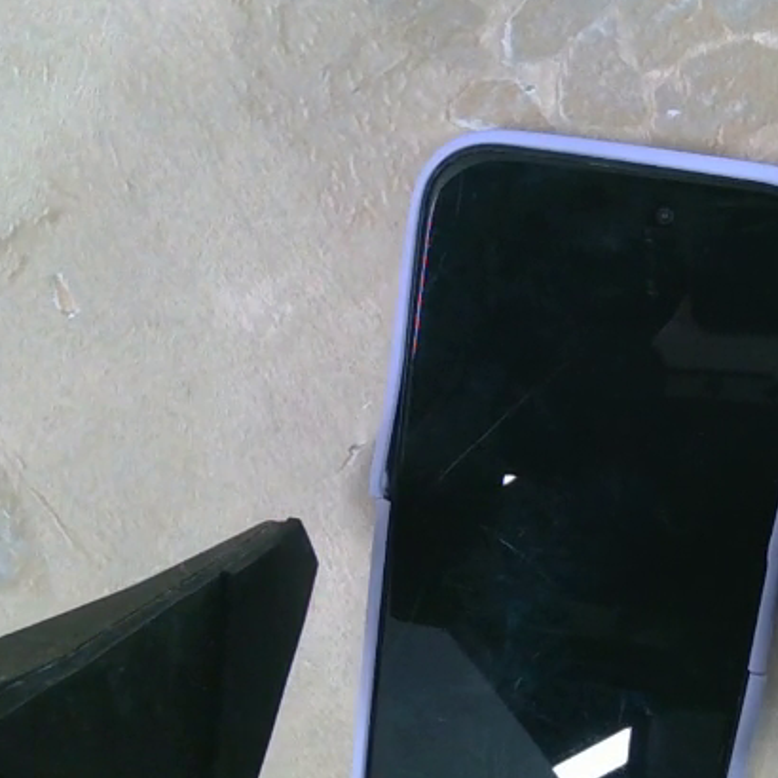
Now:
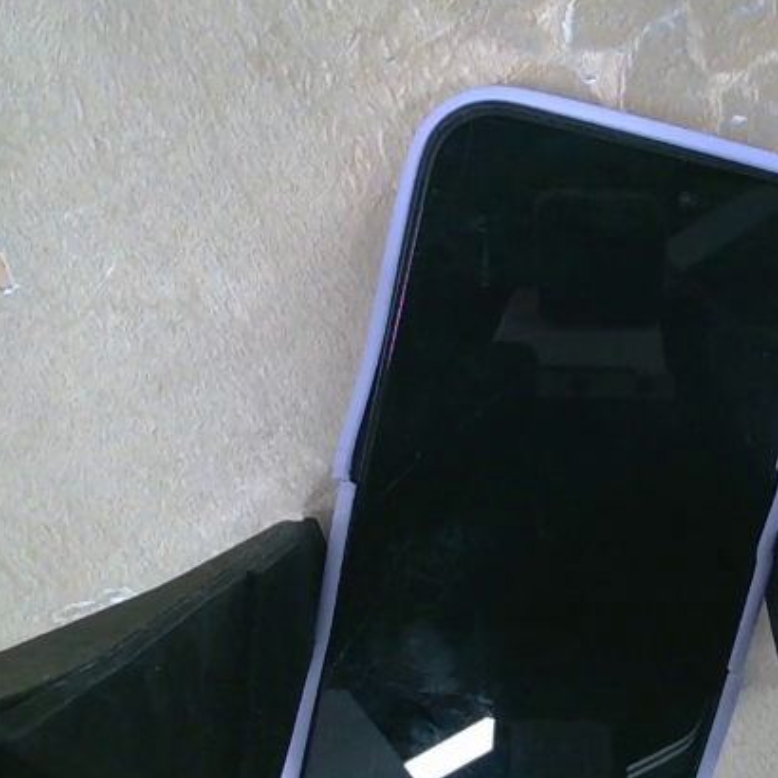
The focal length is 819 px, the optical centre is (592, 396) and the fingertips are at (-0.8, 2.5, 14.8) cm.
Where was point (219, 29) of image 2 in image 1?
[216, 79]
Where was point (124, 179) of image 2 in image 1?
[151, 215]
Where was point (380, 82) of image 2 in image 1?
[348, 111]
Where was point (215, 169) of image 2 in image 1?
[220, 200]
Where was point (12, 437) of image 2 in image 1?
[81, 437]
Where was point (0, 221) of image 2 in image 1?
[63, 257]
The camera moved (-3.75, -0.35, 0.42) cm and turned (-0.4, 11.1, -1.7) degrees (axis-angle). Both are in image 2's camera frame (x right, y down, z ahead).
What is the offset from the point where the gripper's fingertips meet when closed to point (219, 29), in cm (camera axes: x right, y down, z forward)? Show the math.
In image 1: (216, 79)
Lens distortion: small
Corrected for the turn = (216, 79) rotated by (0.4, -11.1, 1.7) degrees = (12, 19)
Parallax in x = 12 - 219 = -207 px
Pixels from centre = 12 - 592 = -580 px
Depth = (focal length · move right - pixels from centre · move ahead) / parallax = (819 · (-3.75) - (-580) · 0.42) / (-207) = (-3071.25 - (-243.6)) / (-207) = -2827.65 / (-207) = 13.7 cm
Right of the camera = (x - centre x) · depth / focal length = (219 - 592) · 13.7 / 819 = -6.2 cm
Down from the camera = (y - centre y) · depth / focal length = (29 - 396) · 13.7 / 819 = -6.1 cm
Offset = (right, down, depth) - fingertips = (-6.2, -6.1, 13.7) - (-0.8, 2.5, 14.8) = (-5.4, -8.6, -1.1) cm
Between the fingers? no
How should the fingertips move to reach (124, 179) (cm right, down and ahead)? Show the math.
In image 1: (151, 215)
Lens distortion: small
Corrected for the turn = (151, 215) rotated by (0.4, -11.1, 1.7) degrees = (-75, 166)
Parallax in x = -75 - 124 = -199 px
Pixels from centre = -75 - 592 = -667 px
Depth = (focal length · move right - pixels from centre · move ahead) / parallax = (819 · (-3.75) - (-667) · 0.42) / (-199) = (-3071.25 - (-280.14)) / (-199) = -2791.11 / (-199) = 14.0 cm
Right of the camera = (x - centre x) · depth / focal length = (124 - 592) · 14.0 / 819 = -8.0 cm
Down from the camera = (y - centre y) · depth / focal length = (179 - 396) · 14.0 / 819 = -3.7 cm
Offset = (right, down, depth) - fingertips = (-8.0, -3.7, 14.0) - (-0.8, 2.5, 14.8) = (-7.2, -6.2, -0.8) cm
Between the fingers? no
